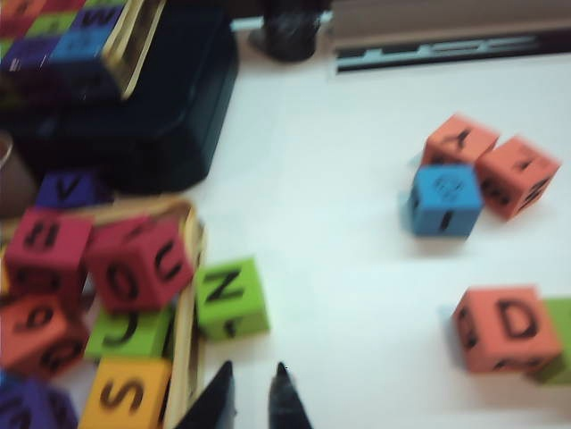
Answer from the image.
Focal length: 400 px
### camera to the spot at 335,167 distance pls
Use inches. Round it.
Roughly 18 inches.

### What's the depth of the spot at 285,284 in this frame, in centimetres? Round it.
About 38 centimetres from the camera.

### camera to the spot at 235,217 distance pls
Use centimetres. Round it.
Somewhere near 43 centimetres.

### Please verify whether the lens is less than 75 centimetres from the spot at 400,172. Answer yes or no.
Yes

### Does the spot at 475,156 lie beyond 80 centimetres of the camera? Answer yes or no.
No

